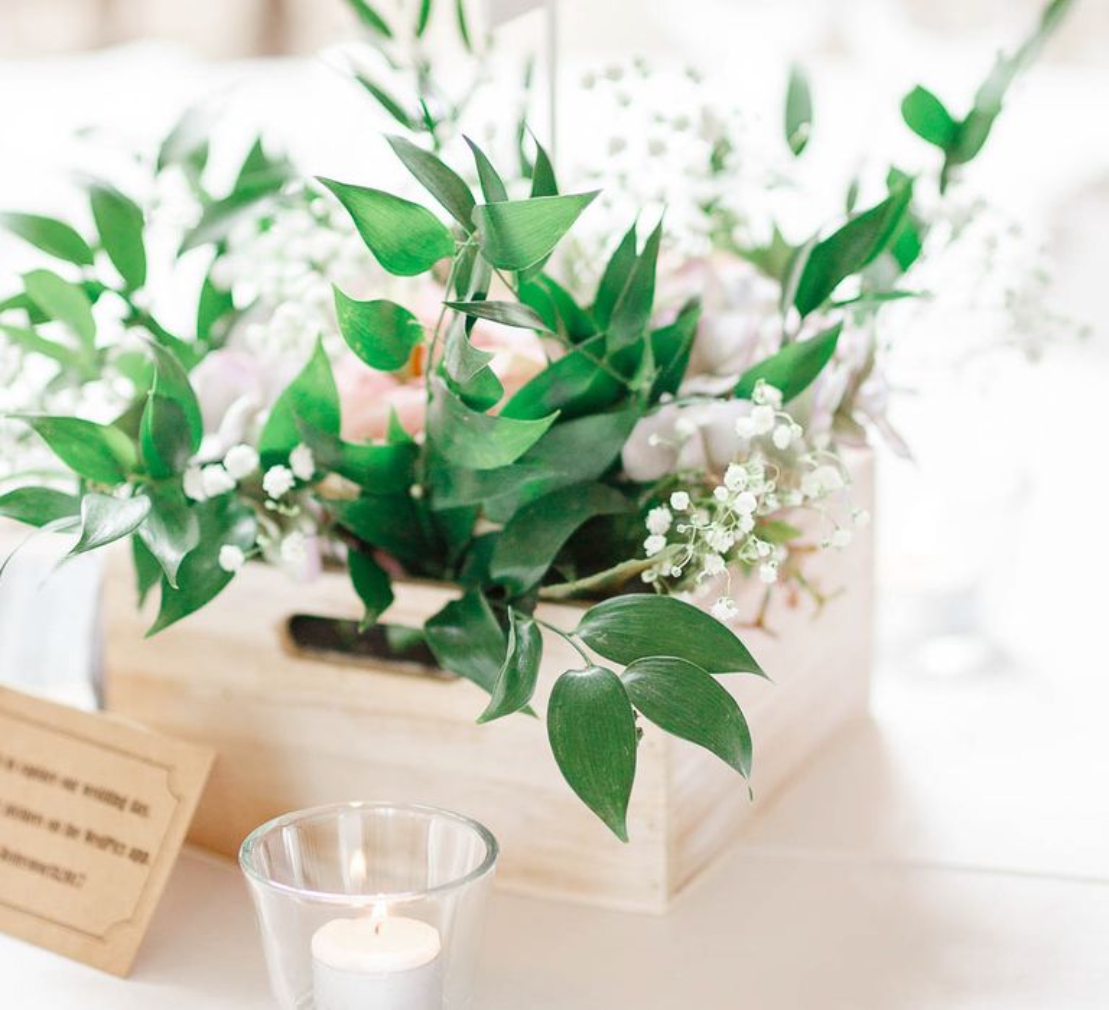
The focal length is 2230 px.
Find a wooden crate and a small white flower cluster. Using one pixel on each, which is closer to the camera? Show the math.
Wooden crate: at (472, 762), depth ≈ 79.0 cm
Small white flower cluster: at (745, 508), depth ≈ 67.3 cm
Depths: 67.3 < 79.0
Closer to the camera: small white flower cluster
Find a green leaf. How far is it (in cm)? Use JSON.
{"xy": [663, 634], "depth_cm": 65.8}
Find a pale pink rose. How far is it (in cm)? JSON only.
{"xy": [409, 385], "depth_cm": 80.0}
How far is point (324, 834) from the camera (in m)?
0.69
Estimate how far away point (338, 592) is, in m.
0.80
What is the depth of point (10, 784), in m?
0.78
